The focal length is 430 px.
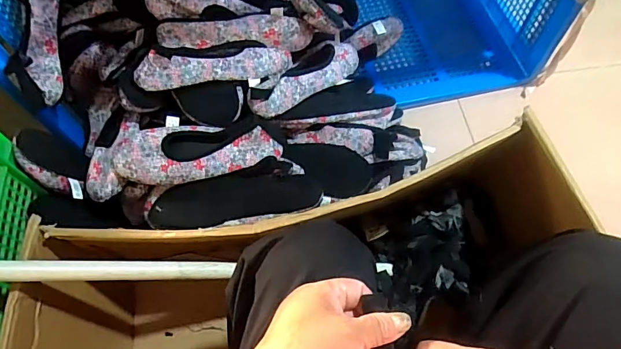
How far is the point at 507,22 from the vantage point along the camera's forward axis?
1059 millimetres

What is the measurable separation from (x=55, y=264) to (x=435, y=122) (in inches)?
32.02

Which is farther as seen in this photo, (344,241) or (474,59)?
(474,59)

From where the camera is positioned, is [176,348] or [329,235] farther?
[176,348]

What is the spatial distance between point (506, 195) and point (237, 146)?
1.447 ft

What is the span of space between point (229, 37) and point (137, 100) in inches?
7.26

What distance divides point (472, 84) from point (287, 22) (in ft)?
1.71

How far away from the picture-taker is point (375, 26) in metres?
0.97

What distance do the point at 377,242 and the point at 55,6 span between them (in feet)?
2.23

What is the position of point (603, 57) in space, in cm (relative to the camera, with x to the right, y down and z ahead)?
(74.9, -29.9, 110.2)

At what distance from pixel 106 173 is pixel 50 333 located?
0.24 m

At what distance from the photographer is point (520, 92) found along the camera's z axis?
1.03 meters

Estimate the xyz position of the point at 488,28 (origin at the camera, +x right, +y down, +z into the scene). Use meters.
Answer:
(0.459, -0.377, 1.109)

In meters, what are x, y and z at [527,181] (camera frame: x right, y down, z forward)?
(0.325, 0.010, 0.646)

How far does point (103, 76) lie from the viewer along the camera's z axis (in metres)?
0.76

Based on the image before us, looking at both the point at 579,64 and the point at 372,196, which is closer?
the point at 372,196

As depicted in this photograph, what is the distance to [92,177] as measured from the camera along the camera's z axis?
682 millimetres

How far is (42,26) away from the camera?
0.69m

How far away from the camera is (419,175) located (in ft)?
2.01

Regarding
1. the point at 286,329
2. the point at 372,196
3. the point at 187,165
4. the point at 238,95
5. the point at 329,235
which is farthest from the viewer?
the point at 238,95

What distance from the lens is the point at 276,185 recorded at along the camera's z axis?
26.59 inches

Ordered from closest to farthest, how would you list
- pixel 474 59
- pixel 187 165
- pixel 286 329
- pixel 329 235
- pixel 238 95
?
pixel 286 329, pixel 329 235, pixel 187 165, pixel 238 95, pixel 474 59

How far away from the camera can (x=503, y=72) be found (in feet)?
3.43
